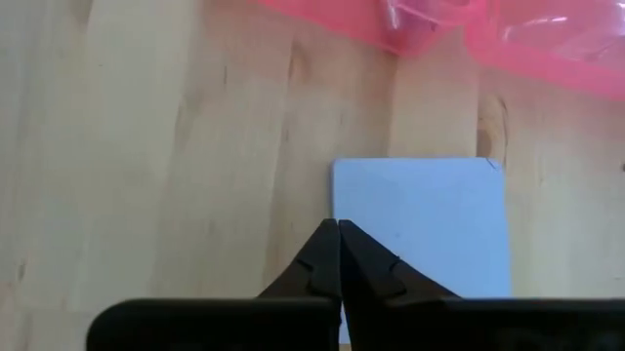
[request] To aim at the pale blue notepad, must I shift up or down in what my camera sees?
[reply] Down
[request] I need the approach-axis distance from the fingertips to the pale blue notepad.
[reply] 0.022m
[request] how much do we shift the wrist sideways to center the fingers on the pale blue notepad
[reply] 0.038m to the right
